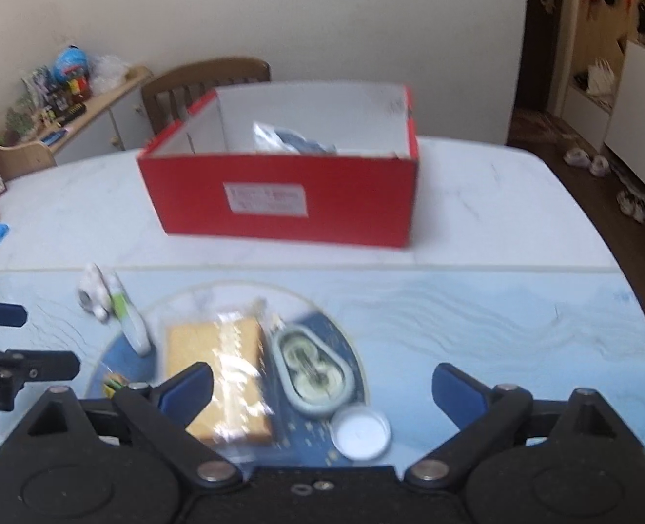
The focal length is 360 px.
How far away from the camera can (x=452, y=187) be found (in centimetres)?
45.2

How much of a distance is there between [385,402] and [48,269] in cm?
45.7

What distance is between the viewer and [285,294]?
1.114ft

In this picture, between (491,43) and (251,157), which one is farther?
(491,43)

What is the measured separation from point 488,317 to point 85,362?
38.8 cm

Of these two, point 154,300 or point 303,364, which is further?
point 154,300

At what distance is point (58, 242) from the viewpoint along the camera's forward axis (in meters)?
0.436

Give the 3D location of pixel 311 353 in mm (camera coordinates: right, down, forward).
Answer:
(-9, 71, 276)

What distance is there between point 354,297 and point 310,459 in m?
0.153

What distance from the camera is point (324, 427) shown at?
24.4cm

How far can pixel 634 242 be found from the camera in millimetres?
1435

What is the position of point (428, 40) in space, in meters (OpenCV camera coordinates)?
(0.347, -0.737, 1.001)

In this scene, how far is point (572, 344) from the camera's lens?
0.272 metres

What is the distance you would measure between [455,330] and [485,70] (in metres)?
1.146

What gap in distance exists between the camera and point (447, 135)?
49.37 inches

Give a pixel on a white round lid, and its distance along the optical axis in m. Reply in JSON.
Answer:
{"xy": [362, 431], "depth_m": 0.236}

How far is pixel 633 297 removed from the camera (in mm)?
299

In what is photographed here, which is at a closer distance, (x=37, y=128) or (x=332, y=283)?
(x=332, y=283)
